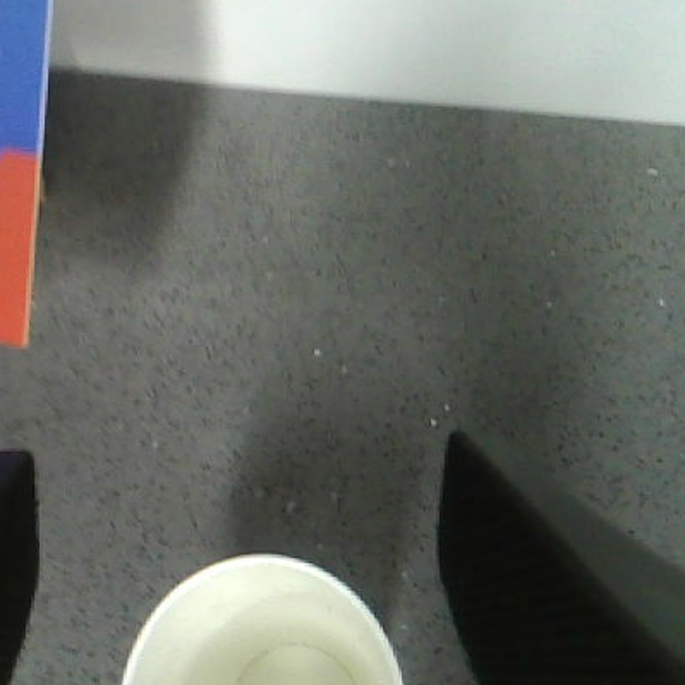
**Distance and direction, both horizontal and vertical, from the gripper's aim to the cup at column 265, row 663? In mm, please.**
right: 15 and down: 228

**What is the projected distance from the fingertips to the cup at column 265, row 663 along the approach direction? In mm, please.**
188

